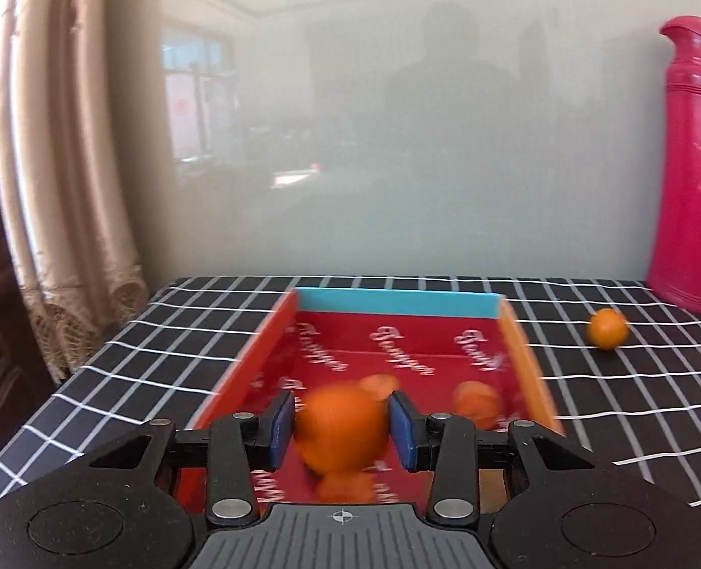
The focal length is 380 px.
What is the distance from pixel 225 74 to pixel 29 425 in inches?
18.59

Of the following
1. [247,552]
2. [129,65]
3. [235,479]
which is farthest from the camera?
[129,65]

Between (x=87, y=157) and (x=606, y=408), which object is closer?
(x=606, y=408)

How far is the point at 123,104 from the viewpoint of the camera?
0.47m

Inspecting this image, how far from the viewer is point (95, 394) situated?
0.26m

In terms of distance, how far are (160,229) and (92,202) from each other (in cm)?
12.4

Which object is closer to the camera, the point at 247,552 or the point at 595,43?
the point at 247,552

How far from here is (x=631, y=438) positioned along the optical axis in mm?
190

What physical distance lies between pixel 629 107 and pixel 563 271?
25.7cm

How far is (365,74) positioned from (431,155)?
0.13 metres

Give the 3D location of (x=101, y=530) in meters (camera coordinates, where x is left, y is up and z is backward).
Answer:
(0.042, -0.041, -0.043)

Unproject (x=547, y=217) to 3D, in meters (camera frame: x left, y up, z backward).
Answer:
(-0.258, 0.091, -0.445)

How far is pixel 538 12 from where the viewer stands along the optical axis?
342mm

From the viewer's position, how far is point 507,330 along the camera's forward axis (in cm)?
24.7

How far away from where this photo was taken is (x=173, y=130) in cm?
47.9

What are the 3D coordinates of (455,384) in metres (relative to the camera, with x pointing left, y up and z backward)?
(-0.078, -0.073, -0.266)

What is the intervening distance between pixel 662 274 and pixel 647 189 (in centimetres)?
12.4

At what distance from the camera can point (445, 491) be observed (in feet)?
0.21

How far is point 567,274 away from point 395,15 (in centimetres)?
41.0

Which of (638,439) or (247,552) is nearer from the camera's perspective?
(247,552)

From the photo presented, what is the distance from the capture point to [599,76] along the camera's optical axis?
14.04 inches

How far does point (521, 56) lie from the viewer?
0.37 m

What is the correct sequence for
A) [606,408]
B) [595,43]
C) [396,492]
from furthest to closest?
1. [595,43]
2. [606,408]
3. [396,492]
